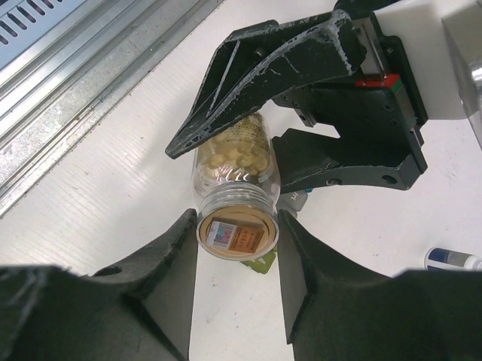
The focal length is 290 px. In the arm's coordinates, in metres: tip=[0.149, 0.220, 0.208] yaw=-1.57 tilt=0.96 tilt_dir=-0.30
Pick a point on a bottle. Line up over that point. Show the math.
Bottle: at (236, 182)
Going straight down, the gripper lands at: (239, 217)
Error right in the image ≈ -0.004 m
Error up in the image ≈ 0.017 m
Image right, in the arm's axes = (cos(yaw), sin(yaw)) = (cos(-1.57), sin(-1.57)) = (0.001, -1.000)
Image up, in the arm's axes = (-sin(yaw), cos(yaw)) = (1.000, 0.001)
Move = error right × image right + error up × image up = -0.004 × (0.001, -1.000) + 0.017 × (1.000, 0.001) = (0.017, 0.004) m
Target = tip + move = (0.149, 0.220) + (0.017, 0.004) = (0.166, 0.224) m
Length of the move = √(0.017² + 0.004²) = 0.017 m
Already lined up (within 0.02 m)? 0.017 < 0.02, so yes
